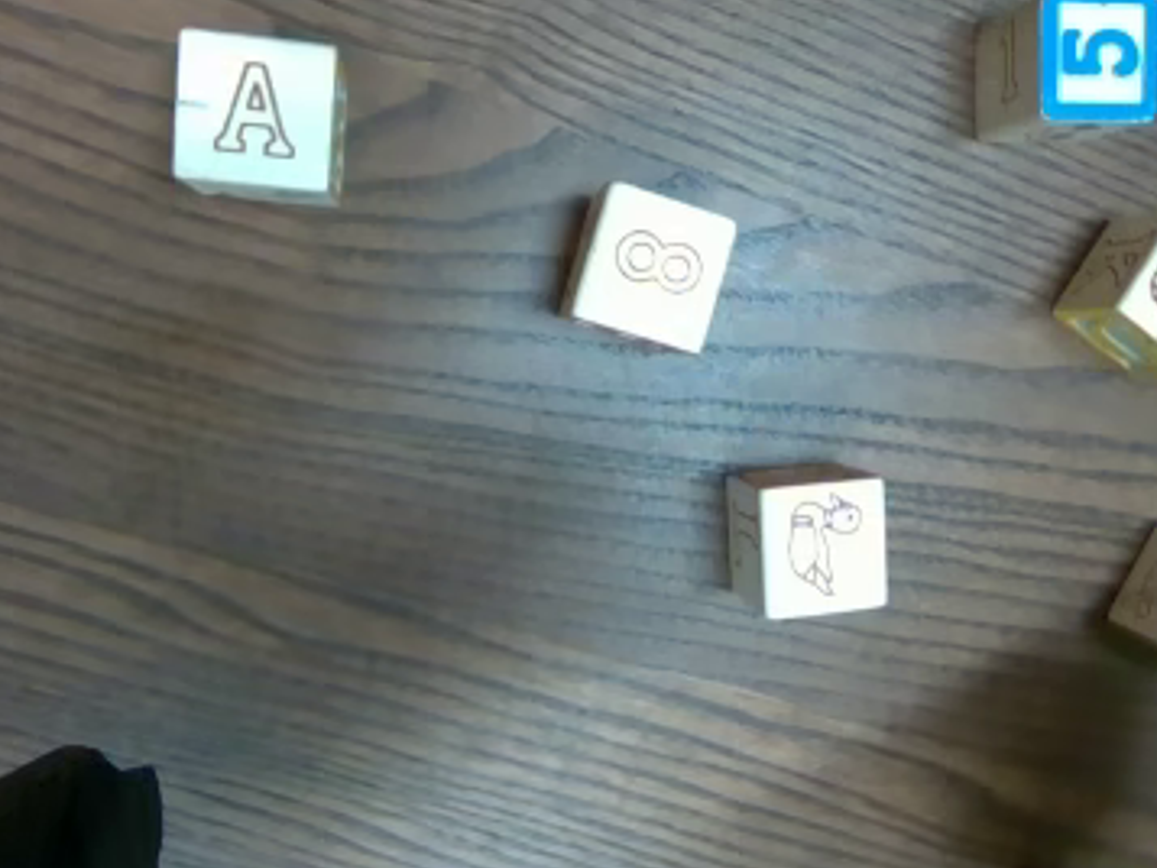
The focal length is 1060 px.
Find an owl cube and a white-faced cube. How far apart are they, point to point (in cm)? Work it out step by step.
Owl cube: at (811, 506), depth ~ 23.8 cm
White-faced cube: at (653, 254), depth ~ 22.6 cm
Difference in the image plane ~ 6.6 cm
Depth difference = 23.8 - 22.6 = 1.2 cm
Distance = sqrt(difference in the image plane**2 + depth difference**2) = sqrt(6.6**2 + 1.2**2) = 6.7 cm
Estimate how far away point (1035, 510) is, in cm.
28.2
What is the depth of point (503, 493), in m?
0.255
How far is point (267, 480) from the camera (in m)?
0.245
